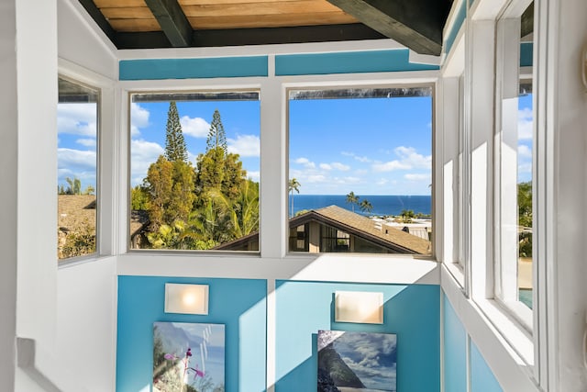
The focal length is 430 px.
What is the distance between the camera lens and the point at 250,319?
2912mm

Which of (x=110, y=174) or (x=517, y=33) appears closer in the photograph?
(x=517, y=33)

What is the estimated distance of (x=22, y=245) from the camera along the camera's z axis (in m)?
0.50

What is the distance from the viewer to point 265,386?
287 cm

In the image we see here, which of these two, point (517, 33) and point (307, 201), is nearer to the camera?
point (517, 33)

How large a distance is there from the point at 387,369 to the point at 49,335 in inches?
101

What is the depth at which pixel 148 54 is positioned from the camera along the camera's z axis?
3.02 meters

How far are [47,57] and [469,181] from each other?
1605 mm

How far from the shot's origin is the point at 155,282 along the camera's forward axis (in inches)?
119

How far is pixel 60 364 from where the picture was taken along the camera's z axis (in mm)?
511

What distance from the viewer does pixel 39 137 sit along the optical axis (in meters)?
0.53

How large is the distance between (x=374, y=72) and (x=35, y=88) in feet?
8.34

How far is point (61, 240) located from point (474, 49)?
8.43 ft

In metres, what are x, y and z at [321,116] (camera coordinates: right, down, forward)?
(0.19, -0.55, 2.97)

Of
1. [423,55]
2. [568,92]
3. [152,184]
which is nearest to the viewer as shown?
[568,92]

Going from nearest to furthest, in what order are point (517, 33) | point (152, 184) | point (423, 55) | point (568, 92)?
point (568, 92) < point (517, 33) < point (423, 55) < point (152, 184)

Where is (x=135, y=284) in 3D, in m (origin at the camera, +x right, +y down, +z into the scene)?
(-1.12, 0.62, 3.05)

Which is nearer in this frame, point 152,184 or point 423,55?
point 423,55

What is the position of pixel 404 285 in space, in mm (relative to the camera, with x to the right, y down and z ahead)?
(720, 574, 2793)

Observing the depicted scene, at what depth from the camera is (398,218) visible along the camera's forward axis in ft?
9.56

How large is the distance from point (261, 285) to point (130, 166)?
4.30 ft

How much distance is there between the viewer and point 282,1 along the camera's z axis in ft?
8.87

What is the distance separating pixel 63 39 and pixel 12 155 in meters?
2.51
